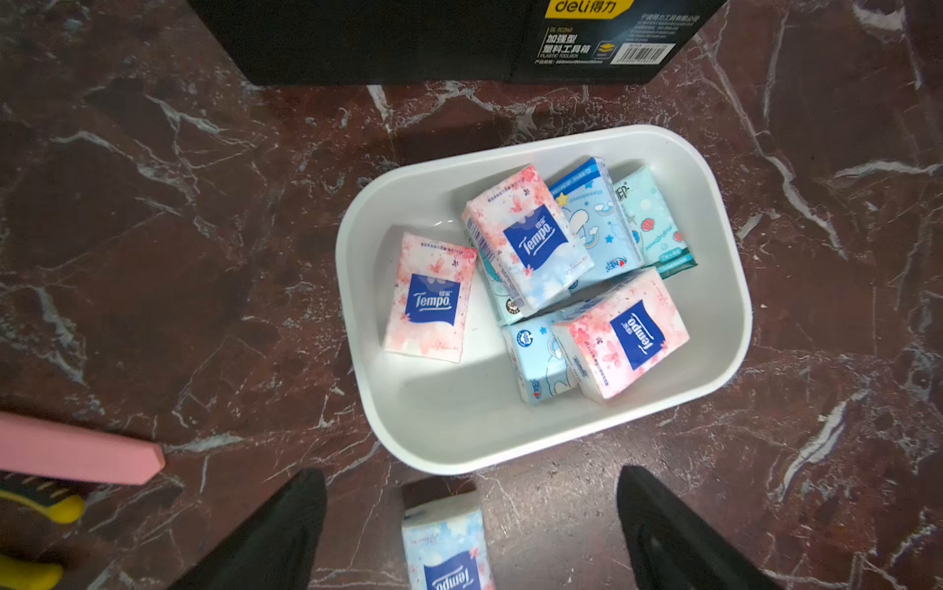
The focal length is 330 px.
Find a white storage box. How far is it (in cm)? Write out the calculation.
Pixel: (450, 416)
Endpoints: (348, 340), (736, 246)
Apparent size = √((736 − 348)² + (340 − 246)²) = 399 px
Real size ≈ 24.6 cm
Distance from the camera = focal length × real size ÷ apparent size = 330 × 24.6 ÷ 399 = 20.3 cm
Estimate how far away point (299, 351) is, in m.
0.235
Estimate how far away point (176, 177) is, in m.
0.237
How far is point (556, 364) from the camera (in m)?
0.225
